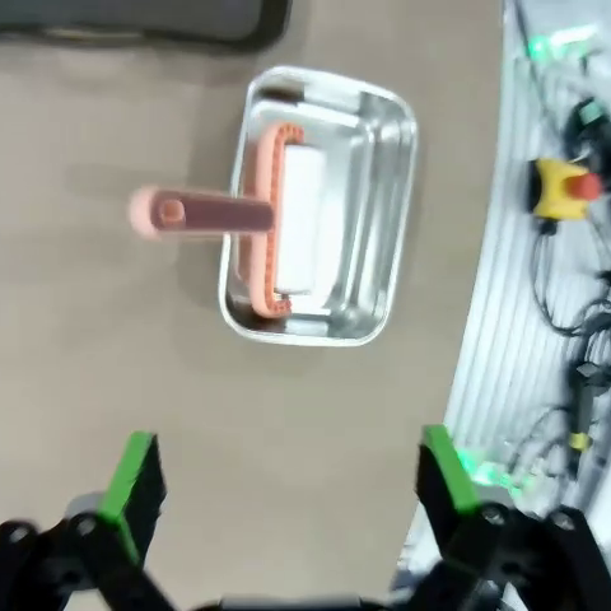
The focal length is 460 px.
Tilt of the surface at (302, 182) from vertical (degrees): 87
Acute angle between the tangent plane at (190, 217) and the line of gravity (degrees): 44
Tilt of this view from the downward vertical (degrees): 21
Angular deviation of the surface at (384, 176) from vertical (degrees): 6
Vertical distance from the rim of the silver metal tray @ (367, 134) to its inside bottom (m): 0.057
